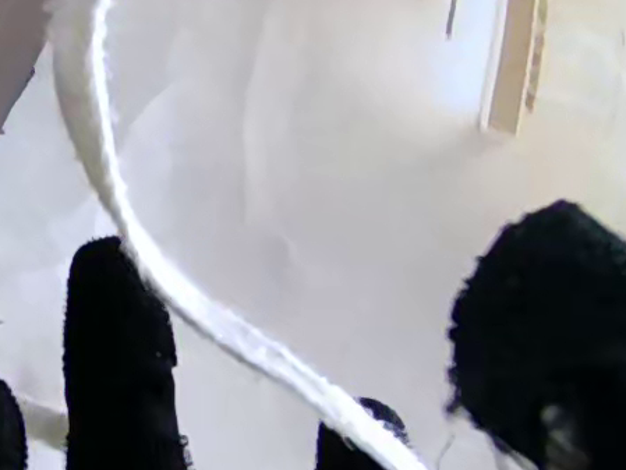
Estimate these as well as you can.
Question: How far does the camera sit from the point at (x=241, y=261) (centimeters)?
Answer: About 57.1 cm

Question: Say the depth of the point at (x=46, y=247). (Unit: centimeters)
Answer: About 51.1 cm

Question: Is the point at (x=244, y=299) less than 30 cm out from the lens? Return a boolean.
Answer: False

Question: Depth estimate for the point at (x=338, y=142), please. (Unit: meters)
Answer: About 0.632 m

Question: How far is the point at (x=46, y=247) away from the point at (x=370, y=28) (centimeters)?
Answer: About 33.2 cm

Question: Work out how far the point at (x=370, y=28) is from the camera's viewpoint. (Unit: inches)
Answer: About 26.8 in

